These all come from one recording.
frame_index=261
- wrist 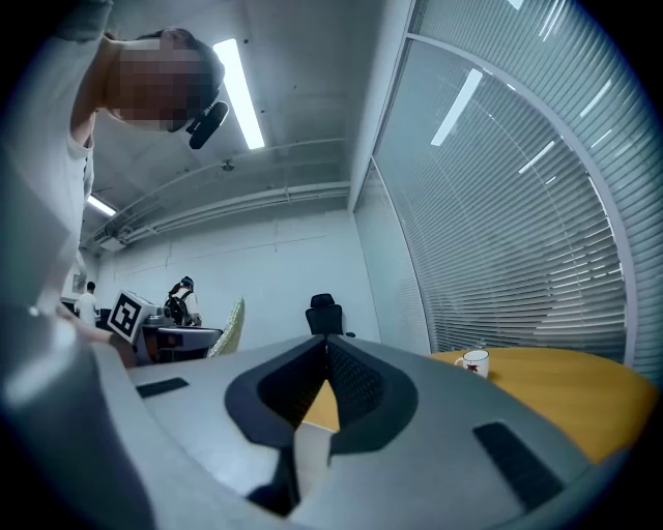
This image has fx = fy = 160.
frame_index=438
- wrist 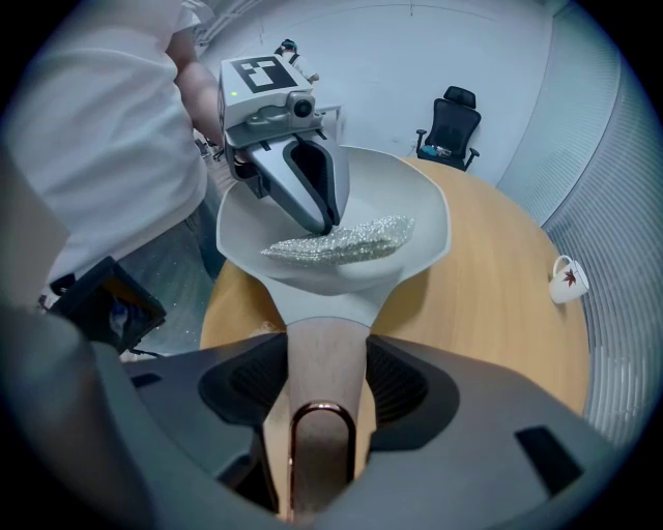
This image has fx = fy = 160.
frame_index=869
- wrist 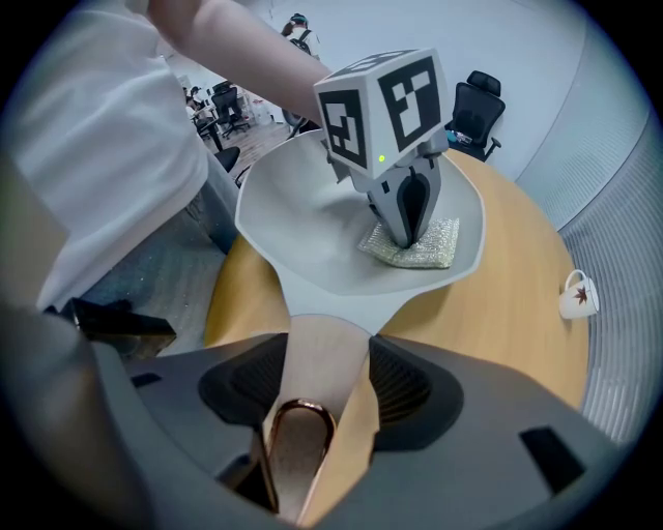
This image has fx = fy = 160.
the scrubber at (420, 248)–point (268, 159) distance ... 0.26 m
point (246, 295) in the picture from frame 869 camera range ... 0.21 m
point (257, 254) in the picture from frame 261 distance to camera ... 2.61 m
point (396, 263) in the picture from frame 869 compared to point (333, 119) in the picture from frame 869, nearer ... point (333, 119) in the picture from frame 869
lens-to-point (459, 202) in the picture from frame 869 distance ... 0.18 m
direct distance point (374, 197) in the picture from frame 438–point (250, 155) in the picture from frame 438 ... 0.25 m
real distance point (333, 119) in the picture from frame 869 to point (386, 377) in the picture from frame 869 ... 0.17 m
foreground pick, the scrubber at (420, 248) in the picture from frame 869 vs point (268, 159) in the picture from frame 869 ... the scrubber at (420, 248) in the picture from frame 869
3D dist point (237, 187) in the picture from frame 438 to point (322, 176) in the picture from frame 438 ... 0.16 m
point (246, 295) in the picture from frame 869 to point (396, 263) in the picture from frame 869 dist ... 0.21 m
